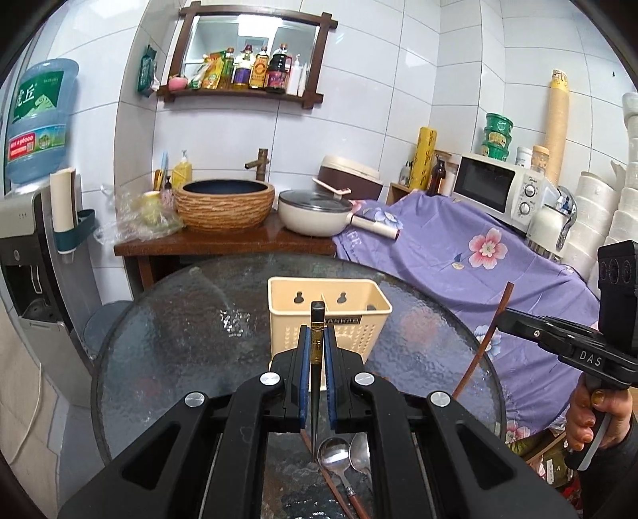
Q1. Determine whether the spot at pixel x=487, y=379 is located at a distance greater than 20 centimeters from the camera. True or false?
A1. true

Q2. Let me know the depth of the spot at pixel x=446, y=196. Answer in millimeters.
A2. 1027 millimeters

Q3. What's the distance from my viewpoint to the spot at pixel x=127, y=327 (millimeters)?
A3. 352 millimeters

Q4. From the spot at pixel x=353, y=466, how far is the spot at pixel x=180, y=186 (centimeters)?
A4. 97.5 centimeters

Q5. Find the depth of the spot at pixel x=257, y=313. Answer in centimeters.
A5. 47.5 centimeters

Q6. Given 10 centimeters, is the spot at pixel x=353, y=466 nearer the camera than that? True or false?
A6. false

